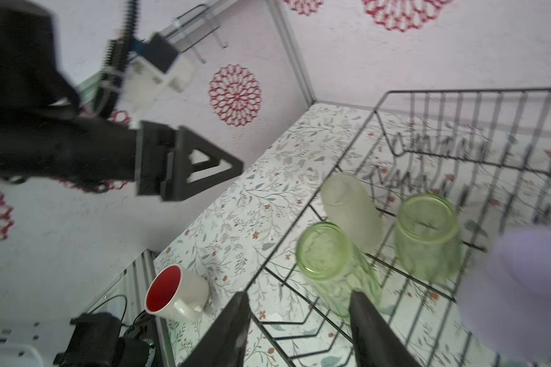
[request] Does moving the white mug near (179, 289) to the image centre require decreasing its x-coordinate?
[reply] no
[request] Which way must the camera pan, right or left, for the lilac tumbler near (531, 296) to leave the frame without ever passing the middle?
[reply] left
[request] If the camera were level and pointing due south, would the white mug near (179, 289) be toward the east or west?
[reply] east
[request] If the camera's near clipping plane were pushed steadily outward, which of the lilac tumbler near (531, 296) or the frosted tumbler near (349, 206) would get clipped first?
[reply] the lilac tumbler
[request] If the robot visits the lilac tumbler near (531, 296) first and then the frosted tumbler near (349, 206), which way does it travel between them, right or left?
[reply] left
